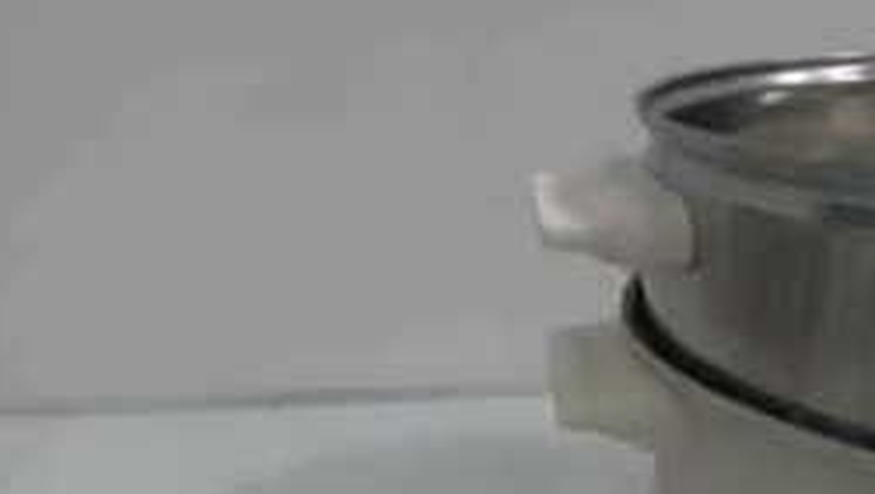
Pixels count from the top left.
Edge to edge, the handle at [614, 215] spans 4.6 cm.
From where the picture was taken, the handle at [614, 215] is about 34.6 cm away.
